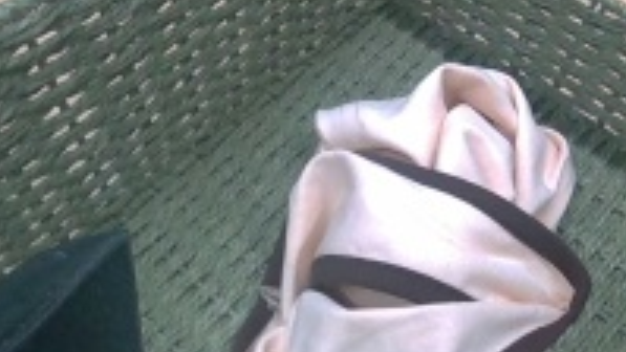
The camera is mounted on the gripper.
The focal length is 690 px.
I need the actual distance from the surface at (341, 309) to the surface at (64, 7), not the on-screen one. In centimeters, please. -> ~12.8 centimeters.
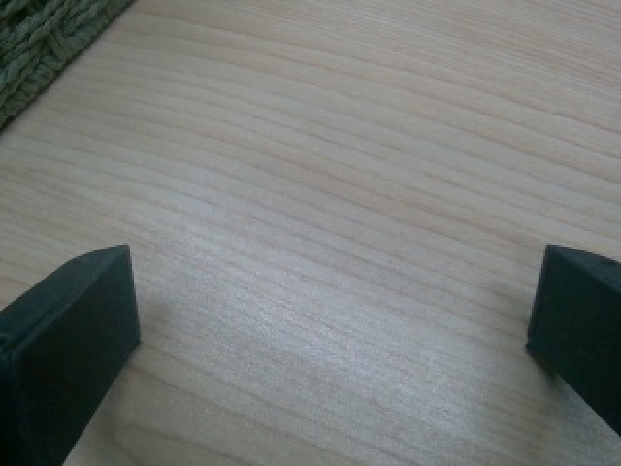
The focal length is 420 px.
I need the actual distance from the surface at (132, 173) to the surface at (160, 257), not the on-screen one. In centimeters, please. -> ~2.8 centimeters.
